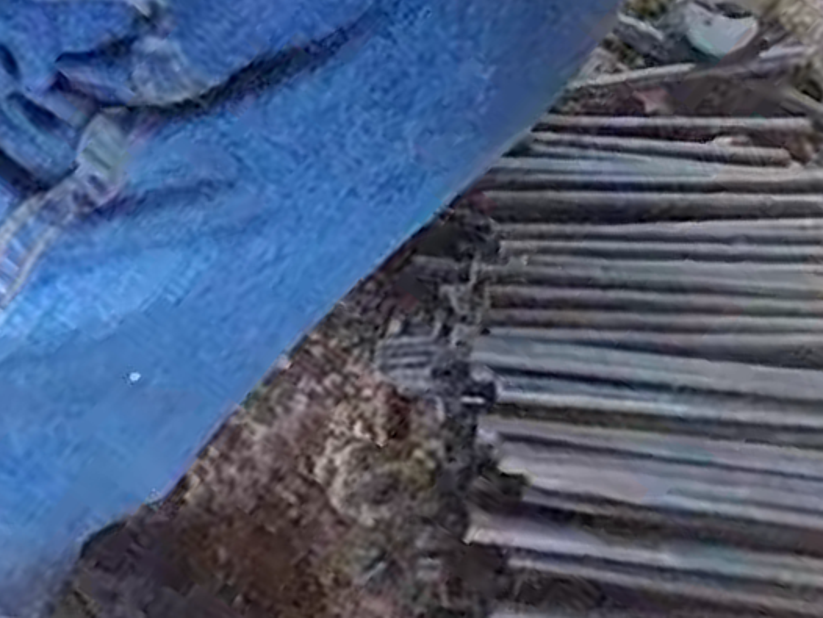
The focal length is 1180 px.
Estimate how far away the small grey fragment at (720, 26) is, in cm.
71.3
